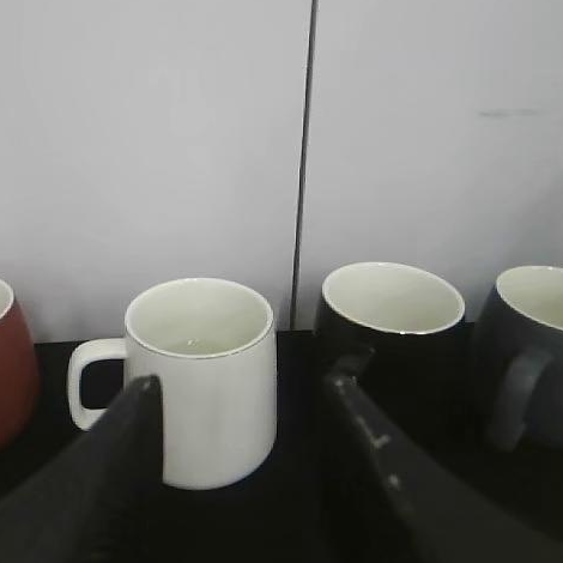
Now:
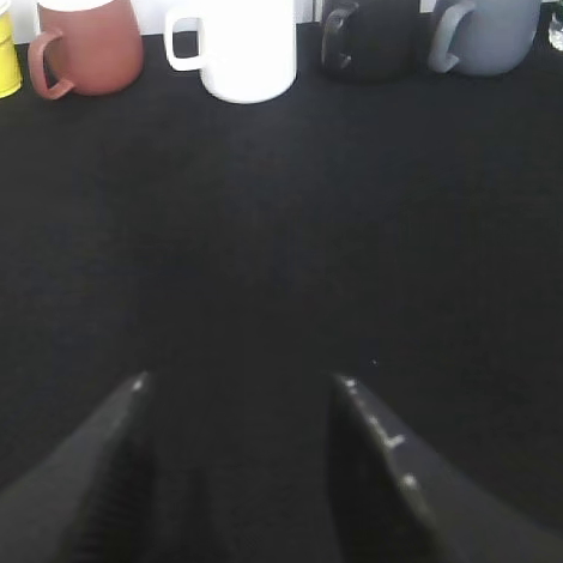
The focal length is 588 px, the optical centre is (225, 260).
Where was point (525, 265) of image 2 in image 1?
out of view
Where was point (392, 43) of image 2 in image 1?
[428, 402]
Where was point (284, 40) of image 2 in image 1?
[261, 393]
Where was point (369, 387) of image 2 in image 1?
out of view
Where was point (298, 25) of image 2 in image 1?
[273, 335]
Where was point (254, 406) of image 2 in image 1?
out of view
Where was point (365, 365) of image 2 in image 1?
out of view
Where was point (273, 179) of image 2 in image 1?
out of view
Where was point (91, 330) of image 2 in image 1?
out of view
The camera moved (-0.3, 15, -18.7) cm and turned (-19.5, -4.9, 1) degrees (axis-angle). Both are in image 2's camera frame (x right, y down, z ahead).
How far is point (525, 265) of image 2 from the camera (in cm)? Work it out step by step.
In image 1: out of view, so can't triangulate
Estimated depth ~ 37.1 cm
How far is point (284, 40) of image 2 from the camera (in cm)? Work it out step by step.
In image 1: (261, 393)
Lens distortion: small
Corrected for the turn = (261, 393) rotated by (19.5, 4.9, -1) degrees = (312, 189)
Shift in y = 189 - 40 = 149 px
Pixels from centre = 189 - 260 = -71 px
Depth = (focal length * move down - pixels from centre * move ahead) / shift = (588 * 15 - (-71) * (-18.7)) / 149 = (8820 - 1327.7) / 149 = 7492.3 / 149 = 50.3 cm
